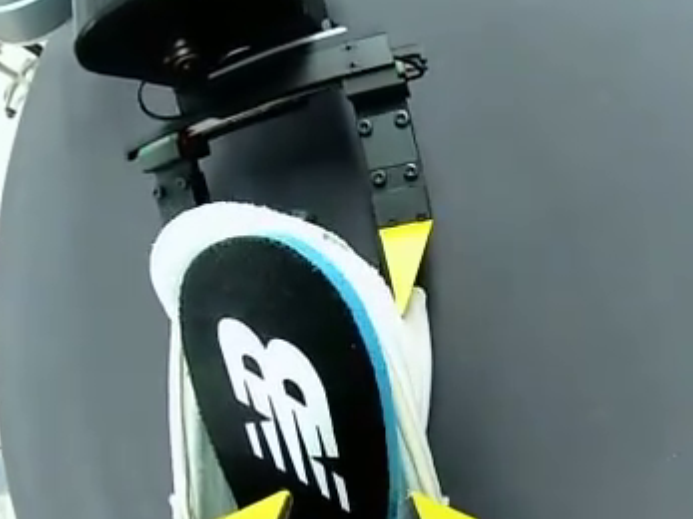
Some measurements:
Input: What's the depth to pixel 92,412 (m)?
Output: The depth is 0.226 m.
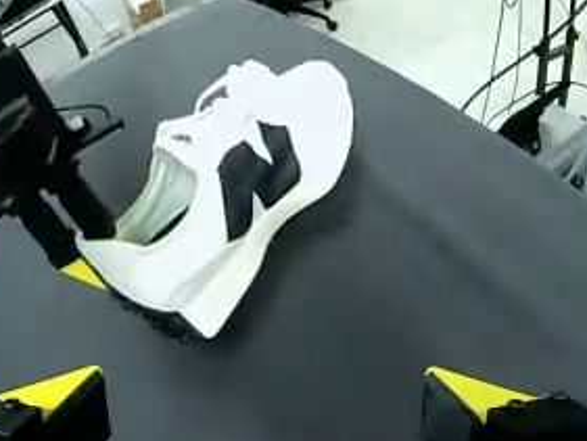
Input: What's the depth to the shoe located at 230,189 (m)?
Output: The depth is 0.317 m.
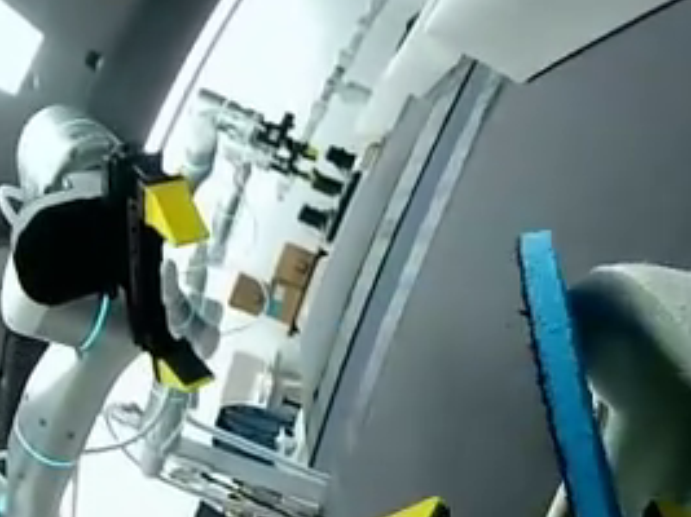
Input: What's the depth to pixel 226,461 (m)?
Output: The depth is 1.905 m.
